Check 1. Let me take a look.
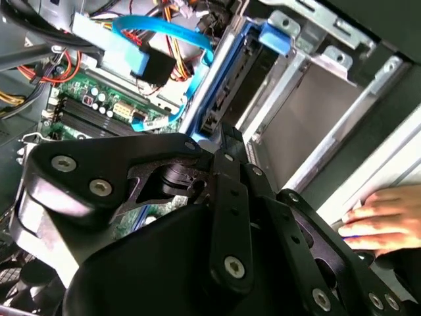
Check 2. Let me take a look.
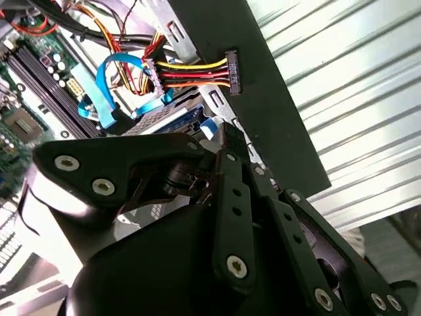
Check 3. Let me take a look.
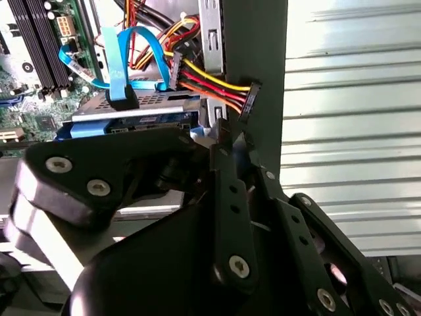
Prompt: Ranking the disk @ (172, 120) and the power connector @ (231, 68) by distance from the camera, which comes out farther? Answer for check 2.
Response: disk

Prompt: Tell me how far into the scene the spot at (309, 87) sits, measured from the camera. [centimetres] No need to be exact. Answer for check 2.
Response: 34

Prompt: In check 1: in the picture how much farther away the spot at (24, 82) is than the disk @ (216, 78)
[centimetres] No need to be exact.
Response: 15

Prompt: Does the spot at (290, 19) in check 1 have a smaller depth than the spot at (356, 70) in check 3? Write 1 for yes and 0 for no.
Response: 1

